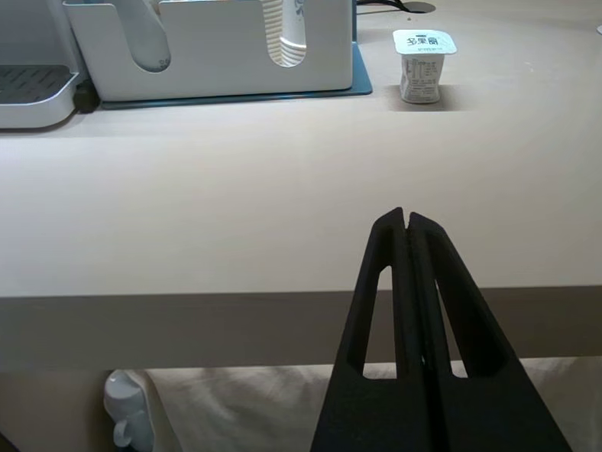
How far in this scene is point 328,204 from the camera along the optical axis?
0.414 m

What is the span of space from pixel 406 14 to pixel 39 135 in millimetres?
538

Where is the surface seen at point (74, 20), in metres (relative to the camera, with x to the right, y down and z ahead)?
(-0.215, -0.197, 0.517)

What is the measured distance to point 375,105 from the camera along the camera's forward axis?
542mm

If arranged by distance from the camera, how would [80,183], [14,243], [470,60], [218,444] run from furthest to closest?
1. [218,444]
2. [470,60]
3. [80,183]
4. [14,243]

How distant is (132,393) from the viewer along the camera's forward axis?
0.666 metres

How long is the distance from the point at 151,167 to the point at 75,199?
69mm

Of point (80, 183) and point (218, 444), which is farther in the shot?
point (218, 444)

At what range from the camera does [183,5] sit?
1.659 feet

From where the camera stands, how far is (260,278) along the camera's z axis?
0.355 m

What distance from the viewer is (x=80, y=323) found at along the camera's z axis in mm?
378

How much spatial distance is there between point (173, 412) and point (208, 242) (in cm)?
38.3

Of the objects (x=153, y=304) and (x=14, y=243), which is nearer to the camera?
(x=153, y=304)

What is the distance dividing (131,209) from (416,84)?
1.022 feet

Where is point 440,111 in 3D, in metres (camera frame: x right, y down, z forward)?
(0.151, -0.124, 0.526)

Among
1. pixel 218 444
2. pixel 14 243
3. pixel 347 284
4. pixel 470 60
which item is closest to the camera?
pixel 347 284

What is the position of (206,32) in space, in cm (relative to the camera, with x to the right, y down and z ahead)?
(-9.2, -19.3, 52.2)

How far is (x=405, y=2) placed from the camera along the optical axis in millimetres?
802

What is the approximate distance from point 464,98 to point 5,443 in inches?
23.53

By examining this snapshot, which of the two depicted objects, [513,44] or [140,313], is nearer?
[140,313]

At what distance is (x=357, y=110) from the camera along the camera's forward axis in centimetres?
53.5

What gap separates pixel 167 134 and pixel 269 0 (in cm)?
17.4

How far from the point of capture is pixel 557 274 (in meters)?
0.334
